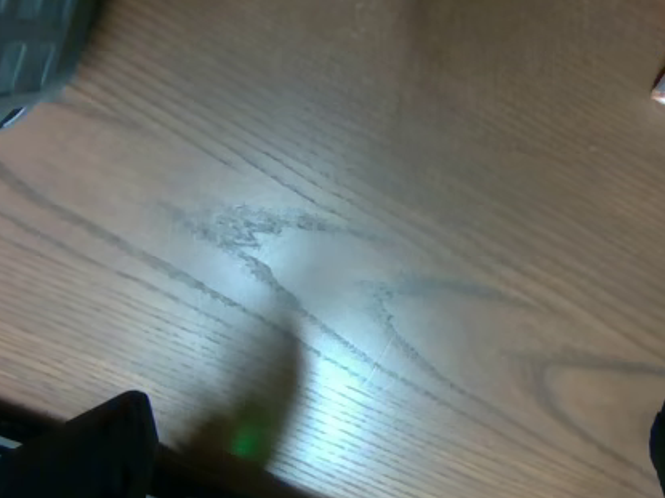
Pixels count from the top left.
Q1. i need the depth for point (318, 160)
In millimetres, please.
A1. 297 mm

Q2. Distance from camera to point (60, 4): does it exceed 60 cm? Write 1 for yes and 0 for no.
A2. 0

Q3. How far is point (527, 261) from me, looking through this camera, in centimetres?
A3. 30.2 cm

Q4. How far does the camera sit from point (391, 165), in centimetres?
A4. 29.4 cm

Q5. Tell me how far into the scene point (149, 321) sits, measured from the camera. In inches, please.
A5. 13.4 in

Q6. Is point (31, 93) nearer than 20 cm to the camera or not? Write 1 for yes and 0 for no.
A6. 0

